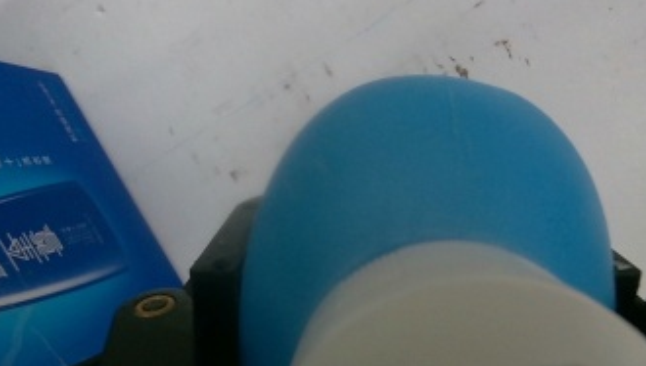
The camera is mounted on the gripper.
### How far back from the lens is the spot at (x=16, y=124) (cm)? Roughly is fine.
27

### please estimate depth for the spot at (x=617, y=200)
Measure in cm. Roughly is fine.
29

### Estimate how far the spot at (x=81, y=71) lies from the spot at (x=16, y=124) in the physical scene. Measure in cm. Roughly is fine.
8

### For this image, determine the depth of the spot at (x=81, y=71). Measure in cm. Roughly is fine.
33

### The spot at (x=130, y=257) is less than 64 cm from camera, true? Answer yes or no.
yes

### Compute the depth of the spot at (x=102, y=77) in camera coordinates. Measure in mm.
330

